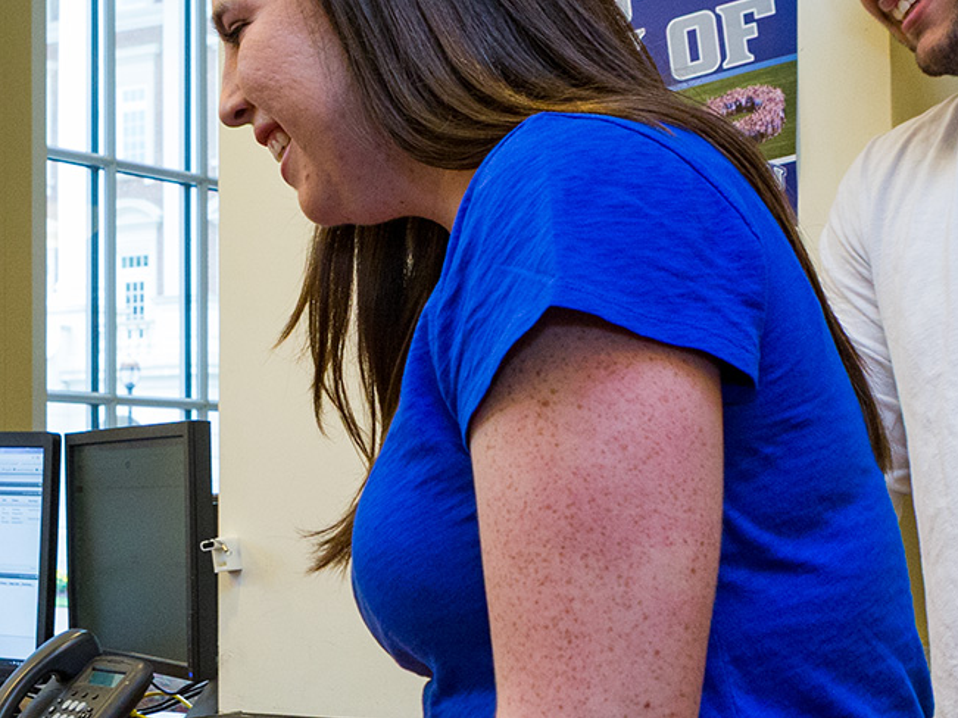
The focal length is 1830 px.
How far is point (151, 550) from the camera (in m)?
2.76
